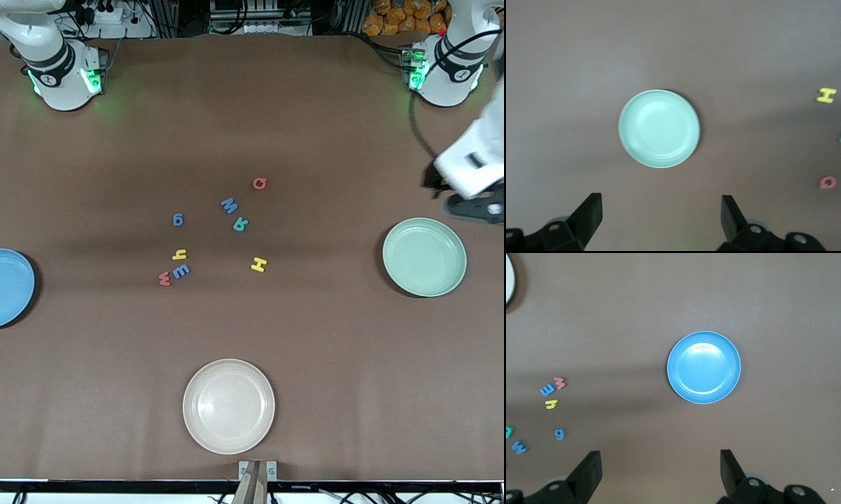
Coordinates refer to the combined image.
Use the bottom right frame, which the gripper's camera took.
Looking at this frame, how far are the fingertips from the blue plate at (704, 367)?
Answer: 418 mm
